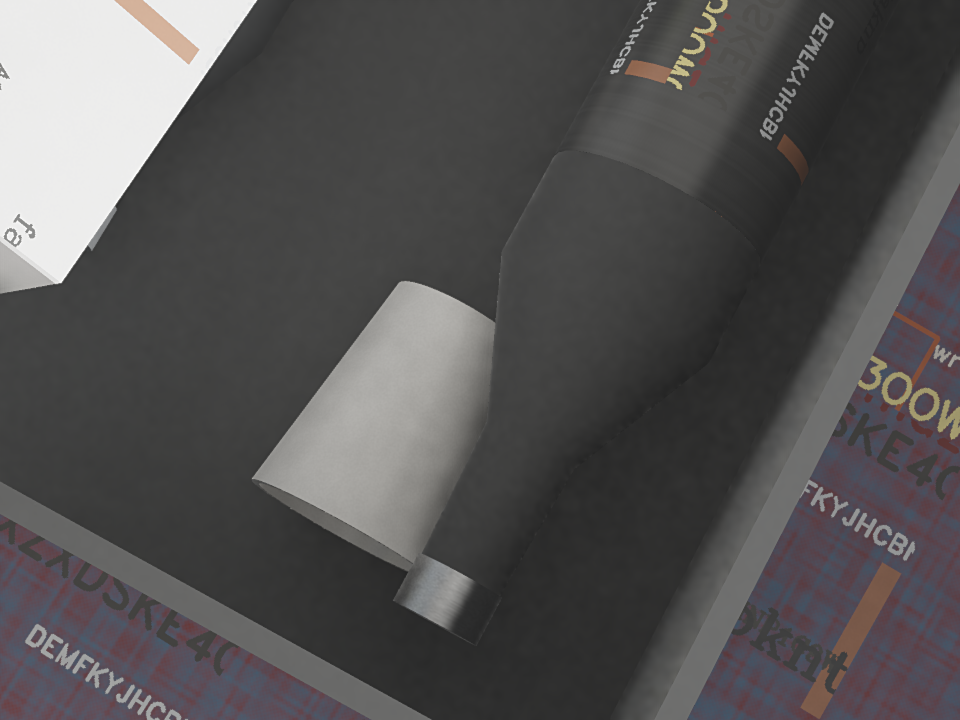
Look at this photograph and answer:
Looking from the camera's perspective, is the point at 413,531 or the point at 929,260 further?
the point at 929,260

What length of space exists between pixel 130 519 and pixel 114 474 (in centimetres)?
1.7

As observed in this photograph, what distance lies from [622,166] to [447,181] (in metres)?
0.12

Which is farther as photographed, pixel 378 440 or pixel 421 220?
pixel 421 220

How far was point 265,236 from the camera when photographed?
2.261 feet

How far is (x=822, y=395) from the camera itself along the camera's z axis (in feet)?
1.49

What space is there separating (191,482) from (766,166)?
0.758 ft

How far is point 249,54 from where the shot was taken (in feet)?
2.20

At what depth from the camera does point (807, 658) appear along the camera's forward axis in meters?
0.66

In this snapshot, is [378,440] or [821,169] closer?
[378,440]

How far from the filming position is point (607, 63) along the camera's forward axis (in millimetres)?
616

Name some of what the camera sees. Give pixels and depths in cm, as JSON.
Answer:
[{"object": "cup", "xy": [390, 426], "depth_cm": 60.8}]

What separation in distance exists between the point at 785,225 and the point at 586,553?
0.14 metres

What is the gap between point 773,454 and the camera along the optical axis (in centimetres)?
51.6

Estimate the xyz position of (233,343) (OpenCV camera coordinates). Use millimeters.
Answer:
(-88, -6, 681)

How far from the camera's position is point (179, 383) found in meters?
0.68

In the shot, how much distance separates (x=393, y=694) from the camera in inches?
25.73

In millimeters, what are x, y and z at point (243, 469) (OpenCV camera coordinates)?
(-84, 39, 671)
